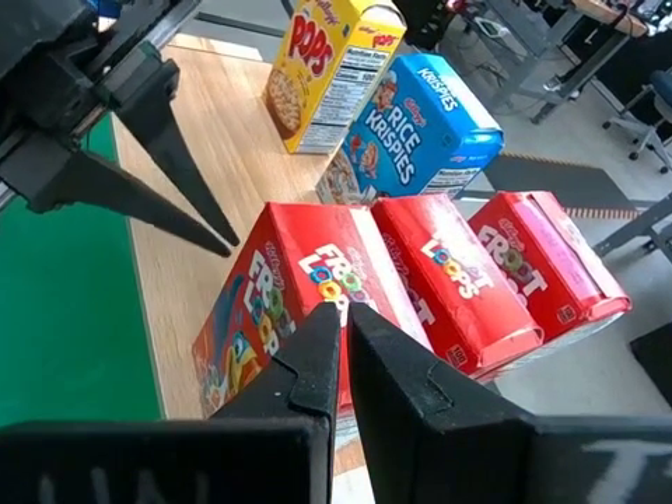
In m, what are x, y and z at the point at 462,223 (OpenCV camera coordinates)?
(0.051, -0.012, 0.189)

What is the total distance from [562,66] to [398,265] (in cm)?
390.2

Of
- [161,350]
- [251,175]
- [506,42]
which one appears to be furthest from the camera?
[506,42]

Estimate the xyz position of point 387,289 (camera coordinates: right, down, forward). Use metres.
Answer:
(0.016, 0.012, 0.151)

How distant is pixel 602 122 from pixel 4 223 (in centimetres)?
463.2

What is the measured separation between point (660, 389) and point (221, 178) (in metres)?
2.481

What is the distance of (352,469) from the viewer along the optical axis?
239 millimetres

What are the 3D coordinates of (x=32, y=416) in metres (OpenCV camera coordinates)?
(-0.212, 0.115, 0.304)

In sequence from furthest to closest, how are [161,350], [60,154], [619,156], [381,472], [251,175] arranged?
[619,156] → [251,175] → [161,350] → [60,154] → [381,472]

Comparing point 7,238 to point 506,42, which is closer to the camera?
point 7,238

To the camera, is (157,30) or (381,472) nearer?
(381,472)

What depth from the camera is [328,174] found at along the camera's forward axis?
0.337 metres

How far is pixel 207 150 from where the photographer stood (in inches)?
12.82

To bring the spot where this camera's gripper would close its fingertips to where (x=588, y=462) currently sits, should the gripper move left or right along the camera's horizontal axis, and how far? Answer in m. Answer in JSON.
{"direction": "right", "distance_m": 0.016}

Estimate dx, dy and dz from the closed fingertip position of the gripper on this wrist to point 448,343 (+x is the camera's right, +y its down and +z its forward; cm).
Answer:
(3.6, 1.5, 5.4)

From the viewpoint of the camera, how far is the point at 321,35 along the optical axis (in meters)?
0.316

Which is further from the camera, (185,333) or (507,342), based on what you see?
(185,333)

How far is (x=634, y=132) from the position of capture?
4013 millimetres

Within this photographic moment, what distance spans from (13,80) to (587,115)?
4.617 m

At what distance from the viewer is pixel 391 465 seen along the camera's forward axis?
73mm

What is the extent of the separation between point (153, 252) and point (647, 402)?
94.89 inches

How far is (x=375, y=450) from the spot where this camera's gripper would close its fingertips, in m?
0.033

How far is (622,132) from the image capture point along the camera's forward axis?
4.129 m

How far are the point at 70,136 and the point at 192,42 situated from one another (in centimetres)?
27.9

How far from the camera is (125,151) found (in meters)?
0.289

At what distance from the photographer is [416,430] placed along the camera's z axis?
6.1cm

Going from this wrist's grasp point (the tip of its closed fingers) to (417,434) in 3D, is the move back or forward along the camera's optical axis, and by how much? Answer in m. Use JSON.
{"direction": "back", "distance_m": 0.048}
